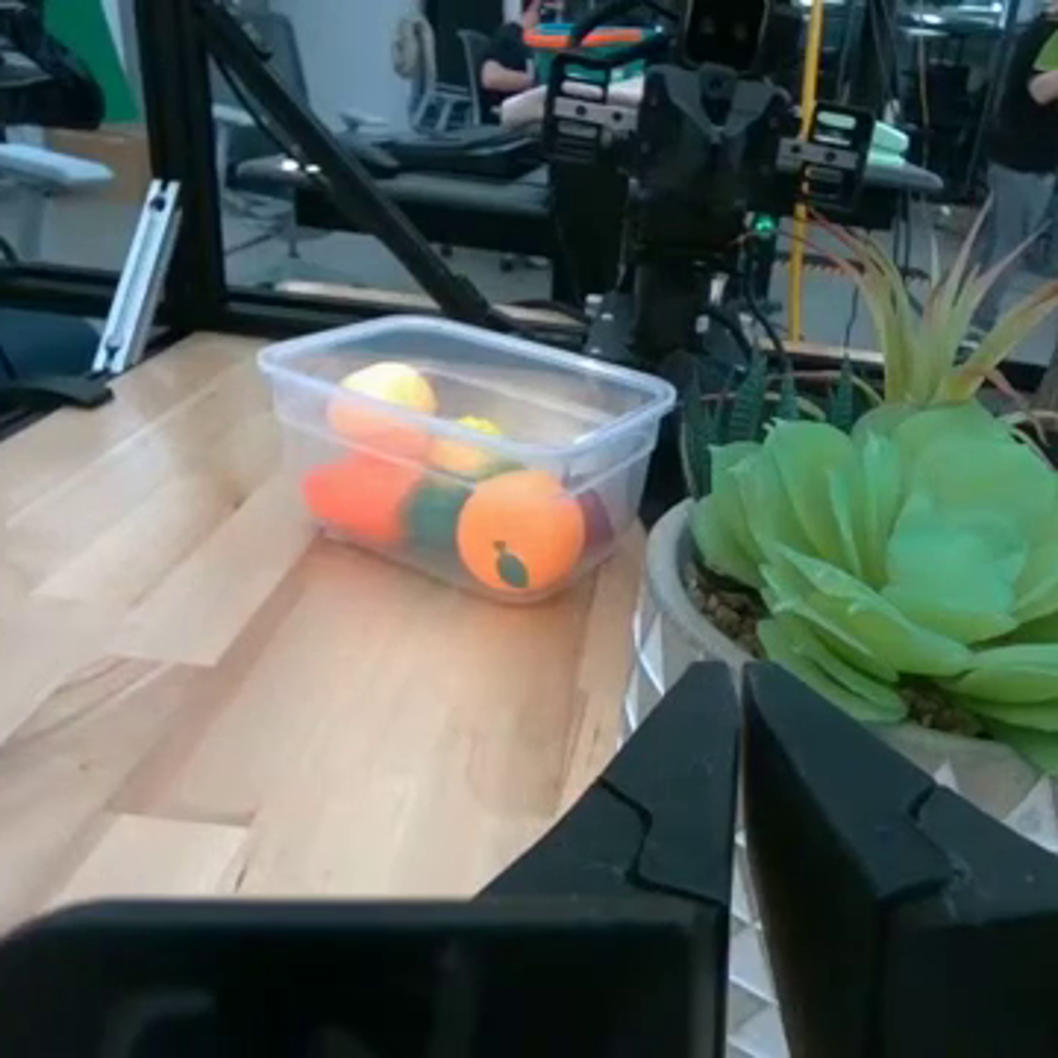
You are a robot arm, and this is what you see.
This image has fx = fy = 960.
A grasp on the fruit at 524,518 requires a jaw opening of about 5.4 cm.
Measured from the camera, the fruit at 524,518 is 40.3 cm away.
